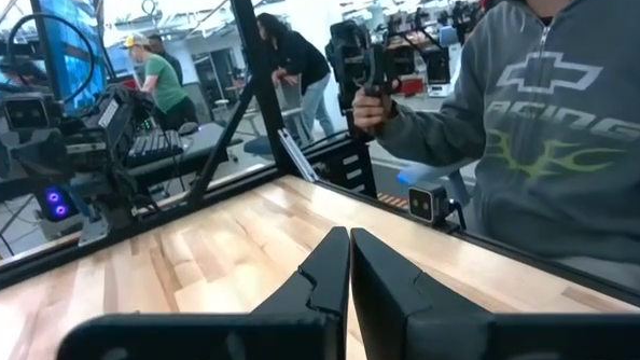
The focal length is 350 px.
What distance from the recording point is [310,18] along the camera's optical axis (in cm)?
411.9

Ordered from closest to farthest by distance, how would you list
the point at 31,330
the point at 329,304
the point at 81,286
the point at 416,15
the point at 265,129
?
1. the point at 329,304
2. the point at 31,330
3. the point at 81,286
4. the point at 265,129
5. the point at 416,15

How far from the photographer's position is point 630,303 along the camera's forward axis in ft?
0.948

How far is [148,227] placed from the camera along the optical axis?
71.6 centimetres

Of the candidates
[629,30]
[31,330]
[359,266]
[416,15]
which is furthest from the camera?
[416,15]

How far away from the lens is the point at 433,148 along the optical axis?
678 millimetres

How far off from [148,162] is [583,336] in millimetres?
1295

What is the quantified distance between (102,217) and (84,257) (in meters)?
0.090

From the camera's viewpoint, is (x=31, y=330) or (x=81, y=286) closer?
(x=31, y=330)

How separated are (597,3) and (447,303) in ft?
1.587

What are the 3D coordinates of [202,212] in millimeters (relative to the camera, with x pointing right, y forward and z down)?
(-258, 758, 72)

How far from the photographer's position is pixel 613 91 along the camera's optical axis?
38.5cm

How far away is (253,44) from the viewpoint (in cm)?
75.0

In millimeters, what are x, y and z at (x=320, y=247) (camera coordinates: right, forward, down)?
(0, 88, 17)

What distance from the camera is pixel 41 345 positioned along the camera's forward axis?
0.431 m

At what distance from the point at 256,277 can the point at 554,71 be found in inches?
18.15

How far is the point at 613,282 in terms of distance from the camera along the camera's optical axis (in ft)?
1.036

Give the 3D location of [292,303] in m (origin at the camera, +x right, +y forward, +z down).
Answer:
(-0.005, 0.061, 0.022)

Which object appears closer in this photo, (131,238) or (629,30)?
(629,30)

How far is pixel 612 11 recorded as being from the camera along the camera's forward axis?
0.378m

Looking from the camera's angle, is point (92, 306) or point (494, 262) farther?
point (92, 306)

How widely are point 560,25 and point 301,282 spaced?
49.9 centimetres

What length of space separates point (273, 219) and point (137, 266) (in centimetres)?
24.1
